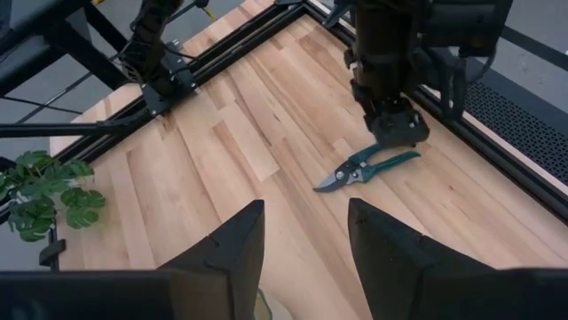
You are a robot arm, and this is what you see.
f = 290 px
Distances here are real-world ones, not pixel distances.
(1) Distance of the point at (395, 132) relative to the point at (446, 20)?
Solution: Between the point at (446, 20) and the point at (395, 132), the distance is 0.111 meters.
(2) Nearer to camera: the point at (559, 203), or the point at (177, 120)?
Solution: Depth-wise, of the point at (559, 203) and the point at (177, 120), the nearer is the point at (559, 203).
(3) Is it the point at (539, 148) or the point at (388, 260) that's farther from the camera?
Solution: Between the point at (539, 148) and the point at (388, 260), the object deeper in the scene is the point at (539, 148).
(4) The point at (388, 260) and the point at (177, 120): distance?
Solution: The segment joining the point at (388, 260) and the point at (177, 120) has a length of 0.632 meters.
(5) Looking at this photo, what's the depth of the point at (520, 128)?
Solution: The estimated depth of the point at (520, 128) from the camera is 0.563 meters.
(6) closer one? the point at (446, 20) / the point at (395, 132)
Solution: In this photo, of the point at (446, 20) and the point at (395, 132), the one closer to the camera is the point at (446, 20).
